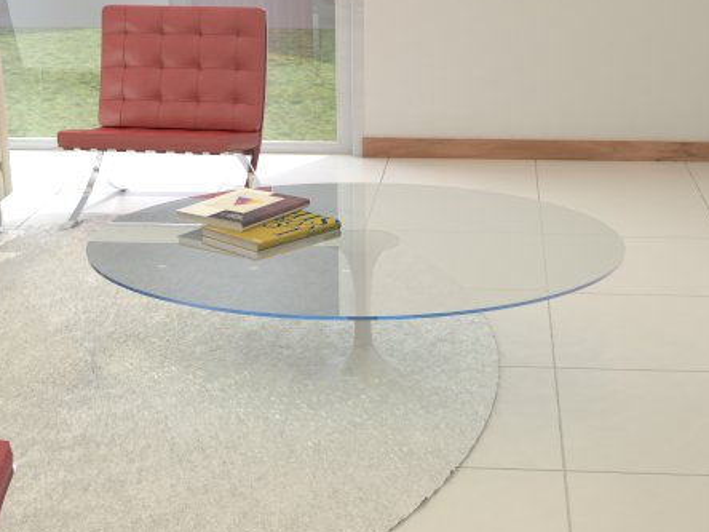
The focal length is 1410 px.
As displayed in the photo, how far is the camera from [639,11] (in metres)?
6.49

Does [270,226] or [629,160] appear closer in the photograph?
[270,226]

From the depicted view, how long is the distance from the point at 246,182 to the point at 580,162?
1758 mm

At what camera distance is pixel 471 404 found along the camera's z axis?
392 cm

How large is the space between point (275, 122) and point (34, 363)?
2869 mm

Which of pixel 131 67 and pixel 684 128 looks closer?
pixel 131 67

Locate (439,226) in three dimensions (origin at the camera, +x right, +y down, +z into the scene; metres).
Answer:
(0.25, -0.12, 4.20)

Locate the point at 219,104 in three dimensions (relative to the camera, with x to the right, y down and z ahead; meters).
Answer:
(-0.56, -0.66, 5.85)

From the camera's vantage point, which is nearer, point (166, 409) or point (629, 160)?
point (166, 409)

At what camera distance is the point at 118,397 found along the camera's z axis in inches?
157

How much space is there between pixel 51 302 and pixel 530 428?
6.02 ft

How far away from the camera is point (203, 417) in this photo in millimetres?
3849

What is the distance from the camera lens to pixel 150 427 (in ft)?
12.5

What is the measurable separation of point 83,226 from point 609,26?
2.59 m

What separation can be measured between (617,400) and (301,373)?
3.00 feet

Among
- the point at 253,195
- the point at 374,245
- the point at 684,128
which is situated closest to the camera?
the point at 374,245

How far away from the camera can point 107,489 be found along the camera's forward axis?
3.44 meters

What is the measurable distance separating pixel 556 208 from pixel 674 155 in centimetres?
248

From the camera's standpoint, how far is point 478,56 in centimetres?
662

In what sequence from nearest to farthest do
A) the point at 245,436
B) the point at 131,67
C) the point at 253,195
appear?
the point at 245,436
the point at 253,195
the point at 131,67

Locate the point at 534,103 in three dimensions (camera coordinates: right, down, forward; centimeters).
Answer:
(85, -76, 666)

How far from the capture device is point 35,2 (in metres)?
6.82

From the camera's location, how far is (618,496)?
3.40m
